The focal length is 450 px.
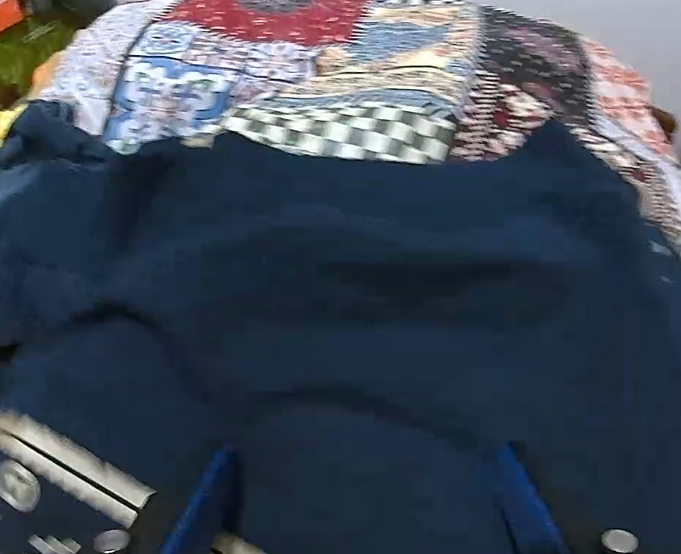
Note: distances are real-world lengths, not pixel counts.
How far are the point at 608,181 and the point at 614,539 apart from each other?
136 millimetres

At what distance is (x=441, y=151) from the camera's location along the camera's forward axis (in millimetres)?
330

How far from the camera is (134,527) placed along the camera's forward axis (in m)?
0.07

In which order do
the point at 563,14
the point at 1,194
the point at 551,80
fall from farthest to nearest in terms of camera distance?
the point at 563,14, the point at 551,80, the point at 1,194

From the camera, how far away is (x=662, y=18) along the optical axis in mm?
831

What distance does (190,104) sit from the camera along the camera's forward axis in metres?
0.43

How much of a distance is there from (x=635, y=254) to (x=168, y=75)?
17.86 inches

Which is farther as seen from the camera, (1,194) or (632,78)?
(632,78)

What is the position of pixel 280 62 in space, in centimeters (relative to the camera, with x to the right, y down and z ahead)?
(-6.7, -23.6, 45.6)

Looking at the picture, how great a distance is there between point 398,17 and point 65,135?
394 millimetres

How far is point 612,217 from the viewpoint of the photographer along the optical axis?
5.62 inches

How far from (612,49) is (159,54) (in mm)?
1133

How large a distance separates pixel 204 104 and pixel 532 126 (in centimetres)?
31.8

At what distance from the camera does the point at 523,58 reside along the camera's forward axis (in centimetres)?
39.8

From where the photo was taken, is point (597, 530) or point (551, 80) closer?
point (597, 530)

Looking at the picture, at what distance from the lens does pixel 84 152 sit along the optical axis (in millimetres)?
388

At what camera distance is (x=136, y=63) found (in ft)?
1.39

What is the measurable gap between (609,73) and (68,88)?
0.64m

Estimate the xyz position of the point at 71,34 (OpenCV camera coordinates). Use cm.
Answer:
(-93.8, -88.2, 122.4)

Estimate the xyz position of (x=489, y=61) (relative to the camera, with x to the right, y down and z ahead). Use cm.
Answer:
(13.5, -20.5, 37.5)

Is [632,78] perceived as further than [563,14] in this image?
No

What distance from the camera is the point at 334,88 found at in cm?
37.8

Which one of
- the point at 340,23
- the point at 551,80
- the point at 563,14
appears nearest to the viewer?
the point at 551,80
